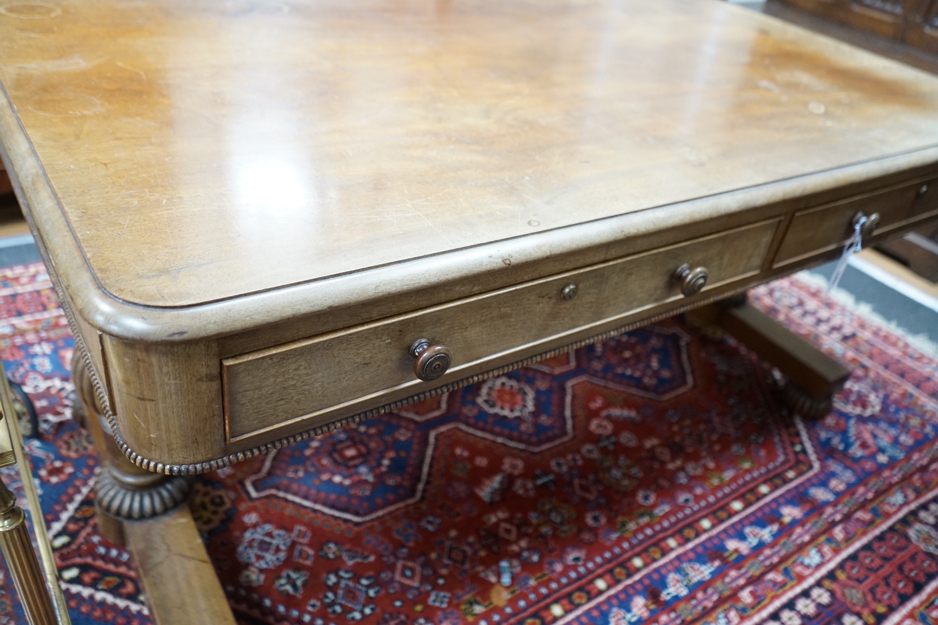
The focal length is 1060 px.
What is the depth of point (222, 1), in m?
1.518
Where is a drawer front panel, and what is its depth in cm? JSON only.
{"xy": [462, 332], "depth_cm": 109.8}
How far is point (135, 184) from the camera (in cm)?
105.7
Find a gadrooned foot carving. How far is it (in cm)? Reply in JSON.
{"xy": [139, 499], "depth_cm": 136.9}
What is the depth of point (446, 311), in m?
1.068
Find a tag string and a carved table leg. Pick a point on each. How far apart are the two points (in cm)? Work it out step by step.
Tag string: pixel (848, 253), depth ≈ 142.6 cm
Carved table leg: pixel (121, 472), depth ≈ 136.5 cm
Offset across the image ≈ 100.5 cm
Depth offset = 142.6 - 136.5 = 6.1 cm
Straight-line distance = sqrt(offset across the image^2 + depth offset^2) = sqrt(100.5^2 + 6.1^2) = 100.7 cm
